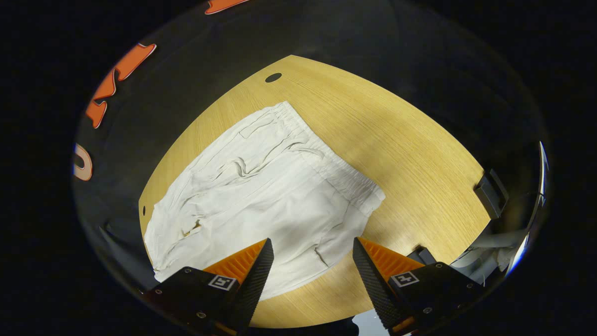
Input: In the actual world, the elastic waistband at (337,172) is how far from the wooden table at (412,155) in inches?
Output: 4.8 in
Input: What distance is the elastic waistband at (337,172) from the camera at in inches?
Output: 8.4 in
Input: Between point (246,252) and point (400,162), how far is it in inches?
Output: 9.0 in
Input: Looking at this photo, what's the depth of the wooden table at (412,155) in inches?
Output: 7.7 in
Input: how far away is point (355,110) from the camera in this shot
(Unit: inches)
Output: 10.2 in
